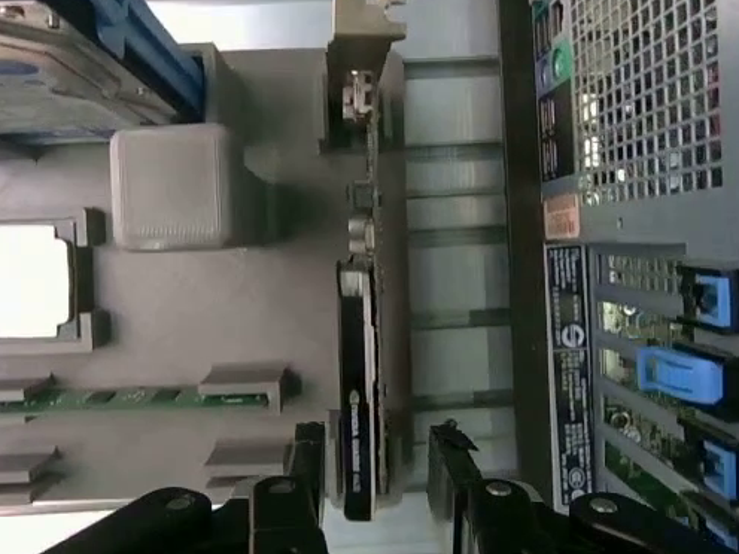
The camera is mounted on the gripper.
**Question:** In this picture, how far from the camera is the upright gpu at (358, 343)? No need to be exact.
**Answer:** 20 cm

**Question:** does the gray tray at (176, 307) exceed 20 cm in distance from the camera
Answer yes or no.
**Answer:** Yes

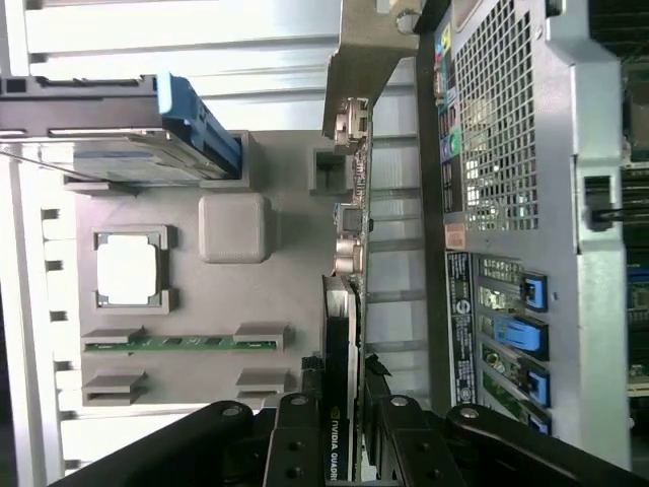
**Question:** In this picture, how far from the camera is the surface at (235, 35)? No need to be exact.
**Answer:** 31 cm

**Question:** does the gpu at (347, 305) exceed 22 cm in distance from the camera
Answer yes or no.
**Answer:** No

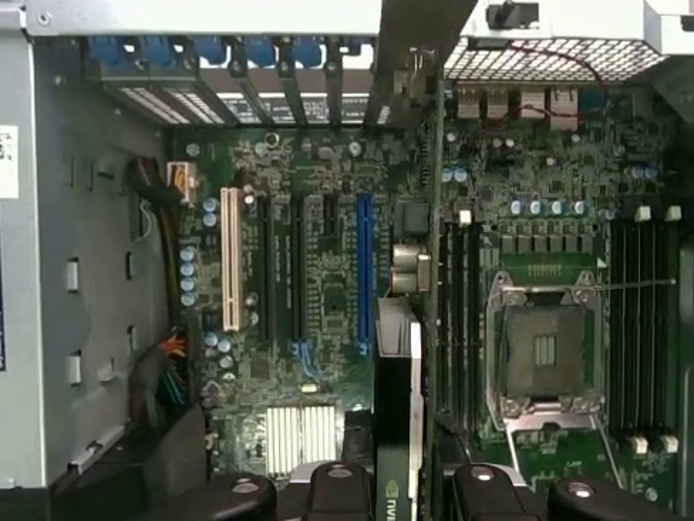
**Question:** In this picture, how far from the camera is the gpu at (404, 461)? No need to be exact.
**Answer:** 13 cm

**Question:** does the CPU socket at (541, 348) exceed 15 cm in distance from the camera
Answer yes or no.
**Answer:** Yes

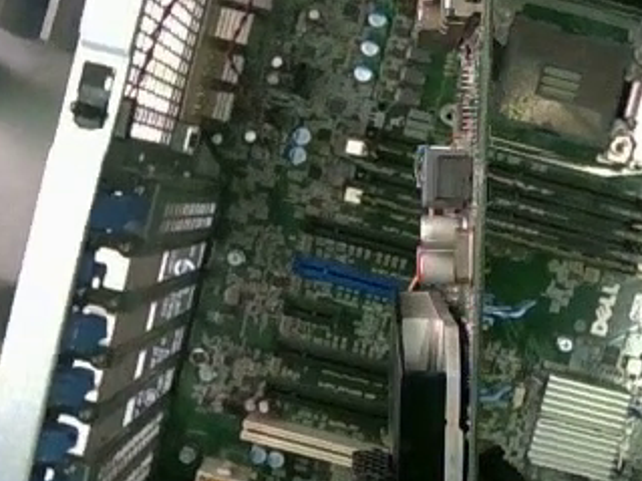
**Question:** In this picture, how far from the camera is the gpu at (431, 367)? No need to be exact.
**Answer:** 13 cm

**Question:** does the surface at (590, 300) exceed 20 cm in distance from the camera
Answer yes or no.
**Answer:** Yes

